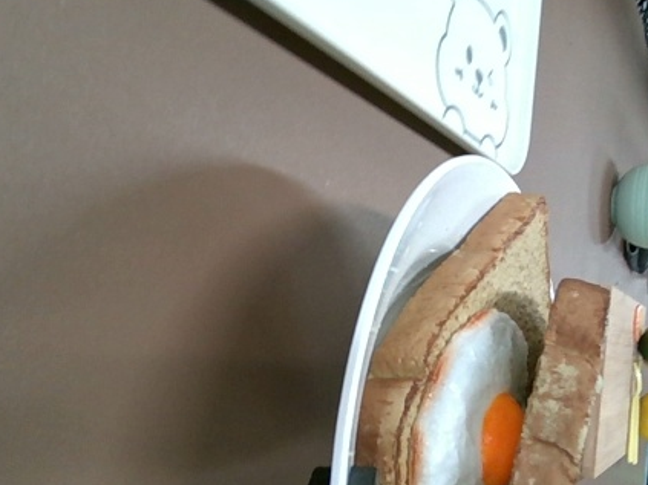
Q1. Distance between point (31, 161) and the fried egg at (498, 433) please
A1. 16.4 cm

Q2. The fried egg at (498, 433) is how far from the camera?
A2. 19.8 cm

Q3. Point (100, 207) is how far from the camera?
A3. 16.7 cm

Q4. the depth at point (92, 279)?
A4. 16.5 cm

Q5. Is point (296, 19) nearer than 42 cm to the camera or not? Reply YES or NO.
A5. YES

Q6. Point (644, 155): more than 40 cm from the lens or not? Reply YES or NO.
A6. YES

